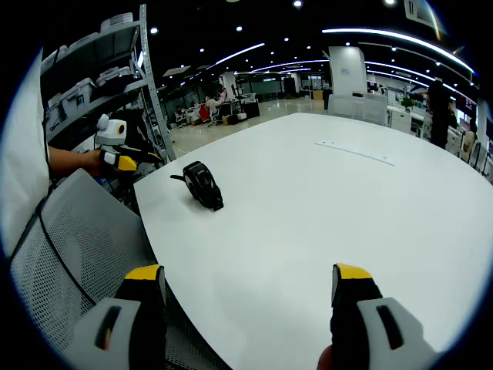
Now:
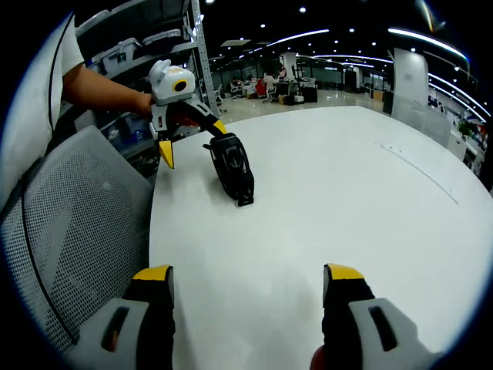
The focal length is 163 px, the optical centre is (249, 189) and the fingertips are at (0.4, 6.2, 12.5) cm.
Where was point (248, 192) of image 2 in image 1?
[218, 200]
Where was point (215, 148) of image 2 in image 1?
[189, 174]
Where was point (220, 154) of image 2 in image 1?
[194, 177]
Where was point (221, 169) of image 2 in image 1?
[195, 187]
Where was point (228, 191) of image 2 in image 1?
[203, 203]
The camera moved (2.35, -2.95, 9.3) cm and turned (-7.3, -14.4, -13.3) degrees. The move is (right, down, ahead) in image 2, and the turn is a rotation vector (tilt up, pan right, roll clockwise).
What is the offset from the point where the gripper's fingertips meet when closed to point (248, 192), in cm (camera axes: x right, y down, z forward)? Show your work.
Match in image 1: (218, 200)
Lens distortion: small
With the camera's turn undone = (218, 200) rotated by (7.3, 14.4, 13.3) degrees = (260, 177)
Disparity in y = 177 - 192 = -15 px
Pixels from centre = 177 - 189 = -12 px
Depth = (focal length * move down - pixels from centre * move ahead) / disparity = (163 * (-2.95) - (-12) * 9.3) / (-15) = (-480.85 - (-111.6)) / (-15) = -369.25 / (-15) = 24.6 cm
Right of the camera = (x - centre x) * depth / focal length = (248 - 249) * 24.6 / 163 = -0.2 cm
Down from the camera = (y - centre y) * depth / focal length = (192 - 189) * 24.6 / 163 = 0.5 cm
From the fingertips = (right, down, depth) - fingertips = (-0.2, 0.5, 24.6) - (0.4, 6.2, 12.5) = (-0.6, -5.7, 12.1) cm
Is that point where the fingertips would close? no
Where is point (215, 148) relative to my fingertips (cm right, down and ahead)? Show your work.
Match in image 1: (189, 174)
Lens distortion: too large to triangulate
Depth by eye: about 23.2 cm
Right of the camera: about -5.0 cm
Down from the camera: about -6.1 cm
From the fingertips = (right, down, depth) - fingertips = (-5.0, -6.1, 23.2) - (0.4, 6.2, 12.5) = (-5.4, -12.3, 10.7) cm
Is that point where the fingertips would close? no
